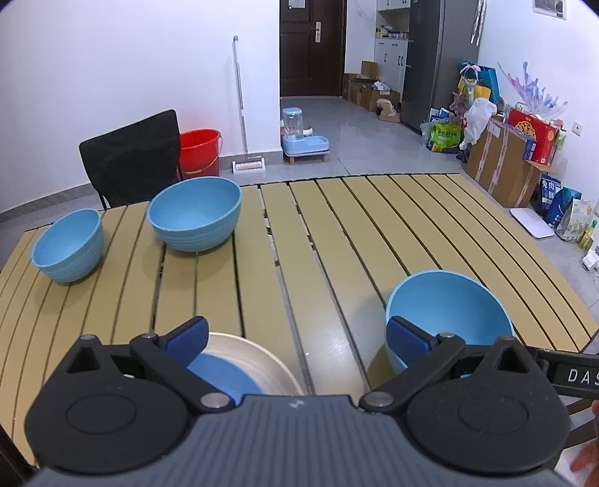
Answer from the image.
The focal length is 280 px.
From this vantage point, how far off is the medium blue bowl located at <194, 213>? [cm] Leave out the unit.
45.2
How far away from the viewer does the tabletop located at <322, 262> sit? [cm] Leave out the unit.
40.1
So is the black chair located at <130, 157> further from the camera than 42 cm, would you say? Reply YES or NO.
YES
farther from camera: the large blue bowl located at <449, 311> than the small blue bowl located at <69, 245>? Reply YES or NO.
NO
